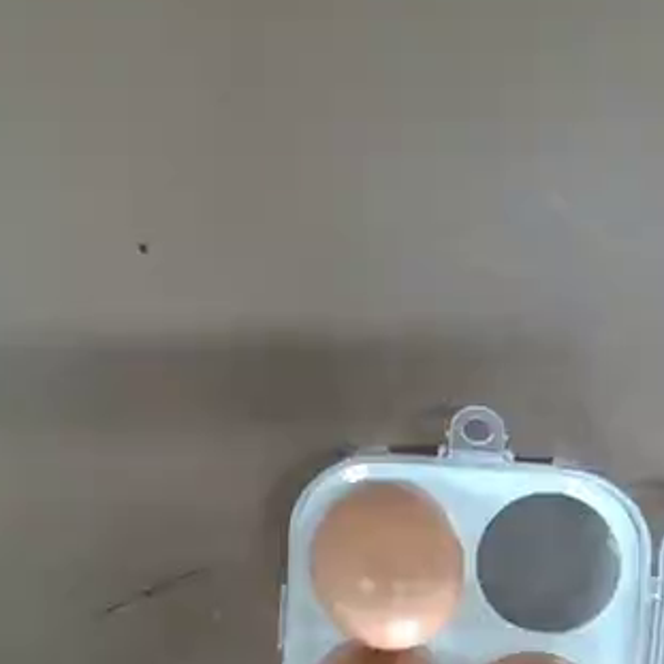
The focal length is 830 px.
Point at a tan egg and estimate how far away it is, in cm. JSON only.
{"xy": [385, 545], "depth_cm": 22.0}
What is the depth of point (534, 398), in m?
0.26
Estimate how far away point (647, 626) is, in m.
0.23
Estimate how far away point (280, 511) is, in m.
0.27
